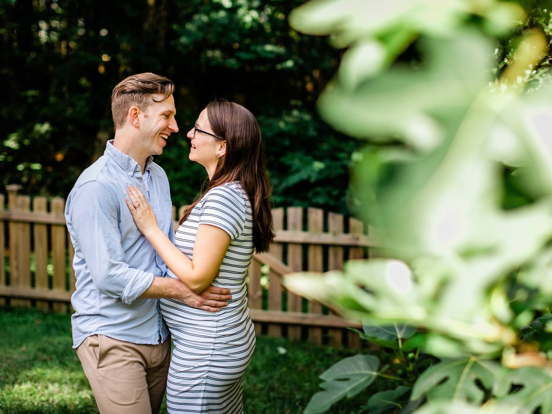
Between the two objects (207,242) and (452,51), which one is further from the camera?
(207,242)

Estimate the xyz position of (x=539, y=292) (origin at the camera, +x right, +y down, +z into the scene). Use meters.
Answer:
(0.31, 0.10, 0.59)

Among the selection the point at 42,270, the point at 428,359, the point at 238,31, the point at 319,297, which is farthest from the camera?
the point at 238,31

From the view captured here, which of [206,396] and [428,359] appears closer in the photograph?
[428,359]

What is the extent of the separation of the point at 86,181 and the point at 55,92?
23.5ft

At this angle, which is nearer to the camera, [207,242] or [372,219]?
[372,219]

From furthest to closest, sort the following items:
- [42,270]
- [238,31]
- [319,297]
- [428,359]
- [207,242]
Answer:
[238,31], [42,270], [207,242], [428,359], [319,297]

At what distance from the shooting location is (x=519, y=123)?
40cm

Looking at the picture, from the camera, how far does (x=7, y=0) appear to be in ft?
14.5

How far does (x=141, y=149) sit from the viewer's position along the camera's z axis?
2.14m

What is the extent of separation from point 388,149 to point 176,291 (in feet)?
5.44

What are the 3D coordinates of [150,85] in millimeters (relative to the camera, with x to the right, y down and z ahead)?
(-537, -522, 2117)

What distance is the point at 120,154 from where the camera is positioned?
2.06m

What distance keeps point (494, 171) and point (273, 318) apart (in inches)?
190

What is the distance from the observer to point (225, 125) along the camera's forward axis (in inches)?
85.5

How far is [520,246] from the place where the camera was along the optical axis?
1.37 feet

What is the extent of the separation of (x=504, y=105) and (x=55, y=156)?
8.72 meters

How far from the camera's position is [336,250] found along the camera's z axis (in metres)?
4.94

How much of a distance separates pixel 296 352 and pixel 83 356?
2.93 meters

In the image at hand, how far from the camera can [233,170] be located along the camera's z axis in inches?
84.0

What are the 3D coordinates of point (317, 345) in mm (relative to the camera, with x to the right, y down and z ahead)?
(421, 1395, 4958)

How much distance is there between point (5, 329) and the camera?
16.2 feet

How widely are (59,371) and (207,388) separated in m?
2.55
